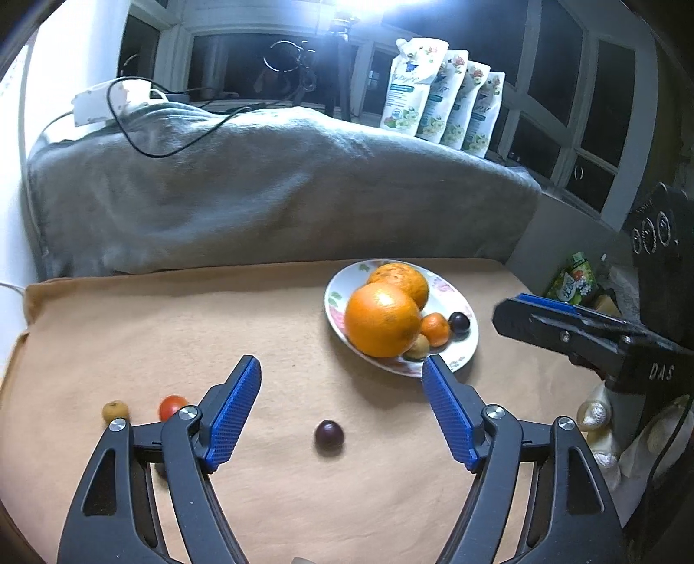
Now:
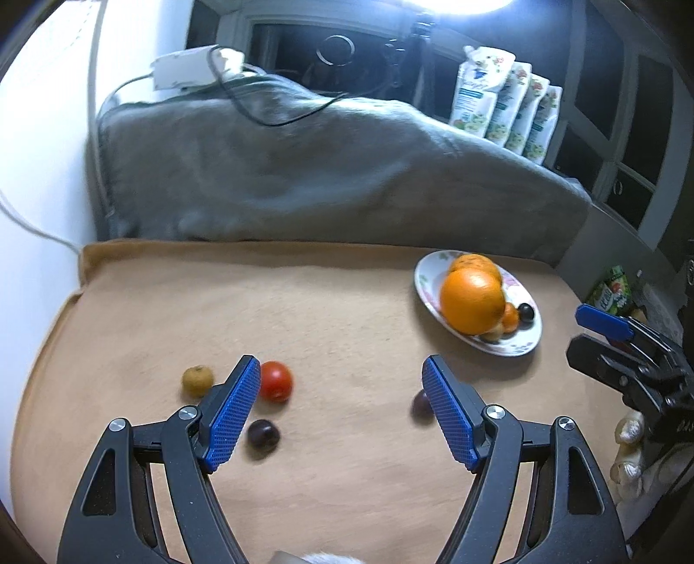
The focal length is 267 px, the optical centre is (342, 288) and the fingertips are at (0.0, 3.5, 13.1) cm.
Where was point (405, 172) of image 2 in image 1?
[307, 183]
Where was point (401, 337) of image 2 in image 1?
[308, 362]
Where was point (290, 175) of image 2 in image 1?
[189, 202]
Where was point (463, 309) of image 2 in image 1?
[365, 333]
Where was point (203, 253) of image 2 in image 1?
[123, 287]
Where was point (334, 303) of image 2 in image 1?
[240, 331]
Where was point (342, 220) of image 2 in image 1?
[246, 242]
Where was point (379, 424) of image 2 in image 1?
[280, 457]
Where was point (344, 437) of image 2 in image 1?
[242, 470]
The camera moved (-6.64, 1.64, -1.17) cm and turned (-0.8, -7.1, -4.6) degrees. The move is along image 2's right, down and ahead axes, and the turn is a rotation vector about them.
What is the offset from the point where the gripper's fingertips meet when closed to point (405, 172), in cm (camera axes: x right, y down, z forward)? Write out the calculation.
In image 1: (307, 183)
Lens distortion: too large to triangulate
Estimated depth ≈ 27.6 cm
Right of the camera ≈ 7.2 cm
Down from the camera ≈ -13.2 cm
Offset = (right, down, depth) - fingertips = (7.2, -13.2, 27.6) - (0.0, 3.5, 13.1) = (7.2, -16.7, 14.5) cm
Between the fingers? no
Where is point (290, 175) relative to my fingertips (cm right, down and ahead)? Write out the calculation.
In image 1: (189, 202)
Lens distortion: too large to triangulate
Estimated depth ≈ 26.5 cm
Right of the camera ≈ -5.5 cm
Down from the camera ≈ -12.1 cm
Offset = (right, down, depth) - fingertips = (-5.5, -12.1, 26.5) - (0.0, 3.5, 13.1) = (-5.5, -15.6, 13.4) cm
Between the fingers? no
